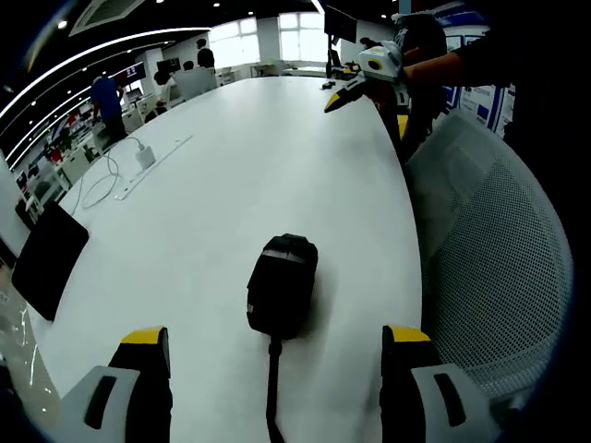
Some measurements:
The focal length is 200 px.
Query: Which is nearest the camera out of the thin black strap at (274, 389) and point (345, 313)? Answer in a sentence.
Result: The thin black strap at (274, 389) is closer to the camera.
Query: Which is nearest the camera out of point (346, 360) and point (405, 193)? Answer in a sentence.
Result: Point (346, 360) is closer to the camera.
Query: Which is nearest the camera out of point (334, 183) and point (381, 290)? Answer in a sentence.
Result: Point (381, 290) is closer to the camera.
Query: What's the range from the camera to point (291, 174)? (in mm) No need to be exact. Answer in a sentence.
Result: The camera is 343 millimetres from point (291, 174).
Query: Check whether the distance from the camera to point (133, 196) exceeds 240 millimetres.
Result: yes
